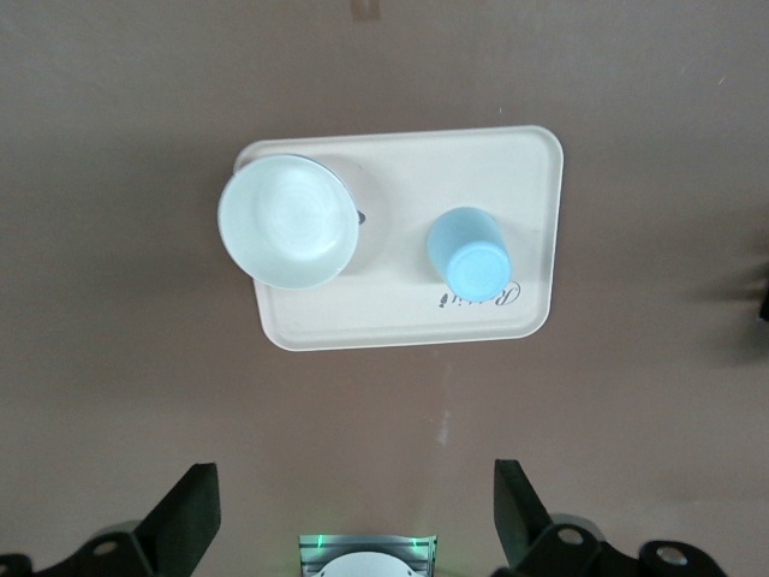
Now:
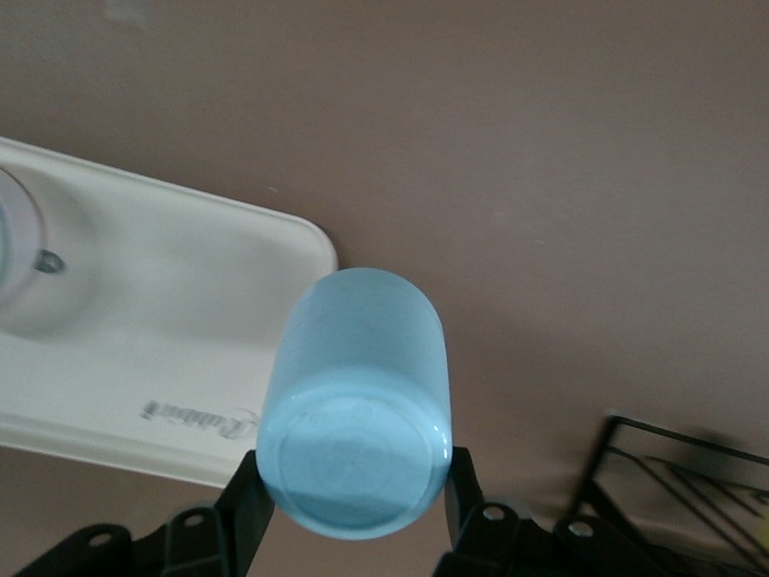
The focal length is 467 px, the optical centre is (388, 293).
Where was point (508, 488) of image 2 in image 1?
[717, 284]
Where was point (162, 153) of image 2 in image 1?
[415, 110]
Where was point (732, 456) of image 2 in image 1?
out of view
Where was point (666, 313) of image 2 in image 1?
out of view
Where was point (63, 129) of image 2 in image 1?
[342, 117]
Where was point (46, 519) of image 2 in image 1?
[390, 392]
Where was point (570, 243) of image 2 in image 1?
[750, 70]
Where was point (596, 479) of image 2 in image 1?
out of view
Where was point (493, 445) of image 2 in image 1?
[701, 255]
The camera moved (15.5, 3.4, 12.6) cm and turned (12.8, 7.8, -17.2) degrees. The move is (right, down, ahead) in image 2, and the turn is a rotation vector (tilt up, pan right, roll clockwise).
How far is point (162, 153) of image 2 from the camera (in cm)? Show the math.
Match in image 1: (415, 110)
Lens distortion: small
With the camera's turn undone = (415, 110) rotated by (-12.8, -7.8, 17.2) degrees = (387, 227)
Parallax in x = 387 − 162 = 225 px
Pixels from centre = 387 − 388 = -1 px
Depth = (focal length × move right − pixels from centre × move ahead) ÷ parallax = (467 × 15.5 − (-1) × 12.6) ÷ 225 = (7238.5 − (-12.6)) ÷ 225 = 7251.1 ÷ 225 = 32.2 cm
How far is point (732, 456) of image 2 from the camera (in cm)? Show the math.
Match in image 1: out of view, so can't triangulate
Depth ≈ 40.1 cm
